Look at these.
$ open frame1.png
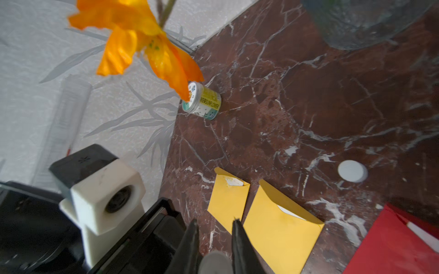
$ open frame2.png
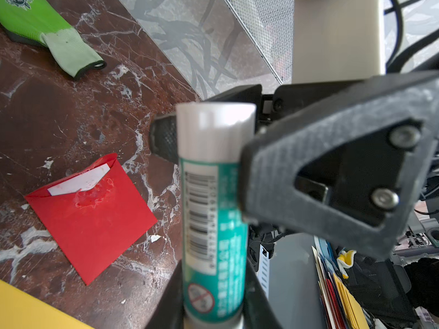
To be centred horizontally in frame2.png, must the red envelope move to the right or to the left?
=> right
